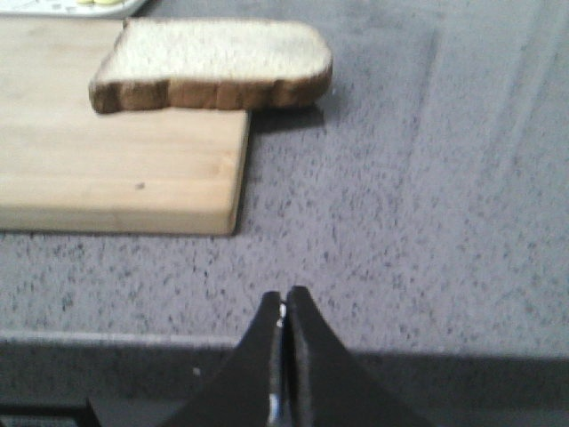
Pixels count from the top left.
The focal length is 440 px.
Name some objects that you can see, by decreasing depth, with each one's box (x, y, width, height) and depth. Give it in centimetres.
1. bread slice: [89, 19, 244, 94], 26.0 cm
2. wooden cutting board: [0, 18, 249, 216], 20.6 cm

